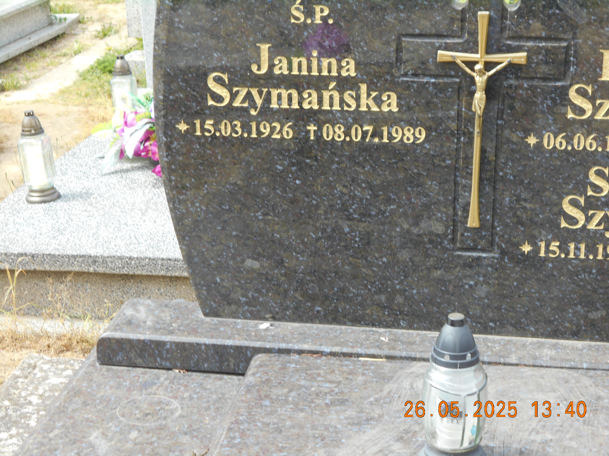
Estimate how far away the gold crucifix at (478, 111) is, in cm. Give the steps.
Edges: (519, 52), (469, 227)
Physical size ≈ 32.7 cm
Size in pixels = √((519 − 469)² + (227 − 52)²) = 182 px
Focal length ≈ 1330 px
Depth = focal length × physical size ÷ size in pixels = 1330 × 32.7 ÷ 182 = 239.0 cm
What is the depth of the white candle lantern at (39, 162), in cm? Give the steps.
Edges: (29, 110), (44, 202)
Physical size ≈ 29.3 cm
Size in pixels = √((44 − 29)² + (202 − 110)²) = 93 px
Depth = focal length × physical size ÷ size in pixels = 1330 × 29.3 ÷ 93 = 419.0 cm
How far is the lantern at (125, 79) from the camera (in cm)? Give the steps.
Edges: (120, 54), (126, 108)
Physical size ≈ 20.7 cm
Size in pixels = √((126 − 120)² + (108 − 54)²) = 54 px
Depth = focal length × physical size ÷ size in pixels = 1330 × 20.7 ÷ 54 = 509.8 cm
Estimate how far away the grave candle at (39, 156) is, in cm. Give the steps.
Edges: (29, 110), (44, 202)
Physical size ≈ 29.5 cm
Size in pixels = √((44 − 29)² + (202 − 110)²) = 93 px
Depth = focal length × physical size ÷ size in pixels = 1330 × 29.5 ÷ 93 = 421.9 cm
